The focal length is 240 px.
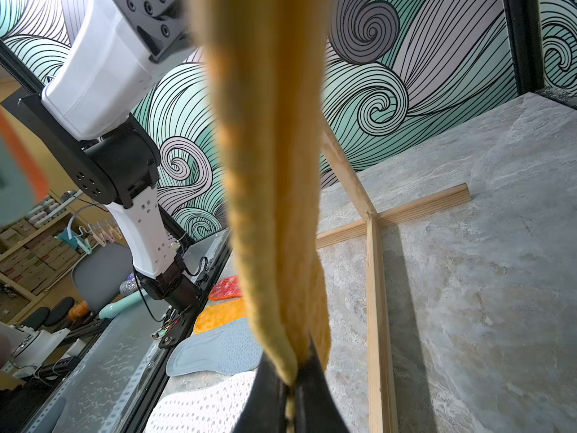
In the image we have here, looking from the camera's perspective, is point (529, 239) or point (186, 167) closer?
point (529, 239)

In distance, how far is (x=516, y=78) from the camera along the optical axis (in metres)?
0.498

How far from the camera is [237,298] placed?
52.6cm

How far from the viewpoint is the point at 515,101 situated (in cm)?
45.7

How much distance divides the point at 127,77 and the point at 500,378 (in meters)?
0.402

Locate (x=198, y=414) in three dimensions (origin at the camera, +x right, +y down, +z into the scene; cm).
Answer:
(-13.4, 27.3, 36.0)

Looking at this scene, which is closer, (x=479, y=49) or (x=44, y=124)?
(x=44, y=124)

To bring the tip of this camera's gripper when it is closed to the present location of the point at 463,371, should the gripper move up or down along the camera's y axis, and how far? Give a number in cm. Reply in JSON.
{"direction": "down", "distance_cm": 8.0}

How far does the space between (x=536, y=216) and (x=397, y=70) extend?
0.384 metres

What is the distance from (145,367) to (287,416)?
601 millimetres

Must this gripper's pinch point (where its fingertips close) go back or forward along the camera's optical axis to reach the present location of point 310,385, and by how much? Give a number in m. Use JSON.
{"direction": "back", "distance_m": 0.025}

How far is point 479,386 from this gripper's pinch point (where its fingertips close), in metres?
0.212

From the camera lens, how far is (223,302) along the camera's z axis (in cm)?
54.3

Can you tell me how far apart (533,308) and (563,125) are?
29.8 cm

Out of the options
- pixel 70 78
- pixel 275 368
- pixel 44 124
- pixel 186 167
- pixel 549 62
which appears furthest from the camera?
pixel 186 167

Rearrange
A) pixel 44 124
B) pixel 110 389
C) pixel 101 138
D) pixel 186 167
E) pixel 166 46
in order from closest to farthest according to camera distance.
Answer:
pixel 166 46 → pixel 44 124 → pixel 101 138 → pixel 110 389 → pixel 186 167

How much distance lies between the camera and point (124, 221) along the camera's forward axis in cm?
39.3

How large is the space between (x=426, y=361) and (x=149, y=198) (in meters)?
0.435

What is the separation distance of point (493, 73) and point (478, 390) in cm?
56.6

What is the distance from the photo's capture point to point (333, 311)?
1.163 ft

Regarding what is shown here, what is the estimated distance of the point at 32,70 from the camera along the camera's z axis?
677 millimetres

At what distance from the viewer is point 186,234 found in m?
0.934

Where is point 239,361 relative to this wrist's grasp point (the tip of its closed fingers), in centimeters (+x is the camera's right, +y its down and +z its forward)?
(-7.7, 16.6, 29.5)

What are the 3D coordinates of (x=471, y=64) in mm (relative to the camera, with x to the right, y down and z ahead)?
(372, -289, 497)

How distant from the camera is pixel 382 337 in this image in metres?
0.268

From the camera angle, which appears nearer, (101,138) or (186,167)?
(101,138)

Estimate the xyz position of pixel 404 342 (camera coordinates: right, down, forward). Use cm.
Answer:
(12.6, 12.8, 26.8)
